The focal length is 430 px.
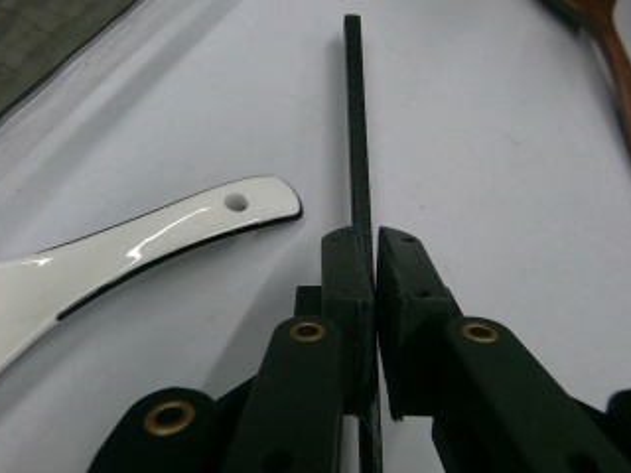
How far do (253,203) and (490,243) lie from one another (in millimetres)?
75

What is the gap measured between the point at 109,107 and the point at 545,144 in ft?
0.510

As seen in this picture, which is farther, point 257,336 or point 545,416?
point 257,336

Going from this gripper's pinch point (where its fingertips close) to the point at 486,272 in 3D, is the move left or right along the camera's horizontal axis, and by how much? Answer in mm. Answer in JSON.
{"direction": "right", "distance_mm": 39}

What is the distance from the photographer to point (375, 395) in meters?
0.088

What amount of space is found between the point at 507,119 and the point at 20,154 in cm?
16.7

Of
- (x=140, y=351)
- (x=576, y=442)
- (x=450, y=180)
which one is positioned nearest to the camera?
(x=576, y=442)

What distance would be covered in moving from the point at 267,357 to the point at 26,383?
0.075 m

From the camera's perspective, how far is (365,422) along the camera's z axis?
0.279 ft

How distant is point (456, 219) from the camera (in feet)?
0.452

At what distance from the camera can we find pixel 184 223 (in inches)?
4.47

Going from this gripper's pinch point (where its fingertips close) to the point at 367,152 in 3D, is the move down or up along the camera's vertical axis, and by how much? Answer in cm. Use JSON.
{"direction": "up", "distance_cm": 3.5}

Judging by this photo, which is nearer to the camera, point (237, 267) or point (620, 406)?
point (620, 406)

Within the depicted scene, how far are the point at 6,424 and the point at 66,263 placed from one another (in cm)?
3.9

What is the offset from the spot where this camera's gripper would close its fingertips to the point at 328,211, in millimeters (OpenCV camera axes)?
(-9, -15, 21)

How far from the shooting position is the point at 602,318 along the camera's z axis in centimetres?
12.6

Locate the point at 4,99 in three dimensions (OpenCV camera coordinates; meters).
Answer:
(-0.095, -0.042, 0.133)

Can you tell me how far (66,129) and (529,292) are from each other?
6.08 inches

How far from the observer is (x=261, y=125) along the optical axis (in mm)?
148

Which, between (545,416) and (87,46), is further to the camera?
(87,46)

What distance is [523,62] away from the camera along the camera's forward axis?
177 millimetres

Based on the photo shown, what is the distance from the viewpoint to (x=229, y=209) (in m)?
0.118

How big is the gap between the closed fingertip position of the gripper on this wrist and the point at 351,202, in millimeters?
25

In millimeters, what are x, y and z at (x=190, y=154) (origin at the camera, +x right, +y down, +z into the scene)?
(-40, -26, 139)

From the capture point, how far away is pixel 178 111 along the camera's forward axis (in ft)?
0.482

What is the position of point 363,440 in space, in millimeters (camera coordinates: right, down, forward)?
(10, 41, 85)

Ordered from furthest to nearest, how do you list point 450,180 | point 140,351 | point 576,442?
point 450,180
point 140,351
point 576,442
